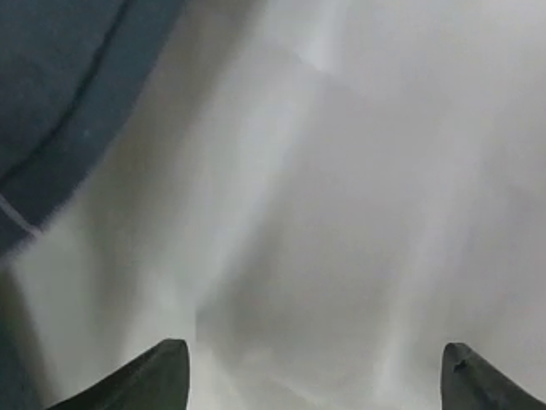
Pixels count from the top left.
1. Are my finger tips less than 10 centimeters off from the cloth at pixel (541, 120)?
yes
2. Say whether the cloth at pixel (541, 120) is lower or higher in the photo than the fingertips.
higher
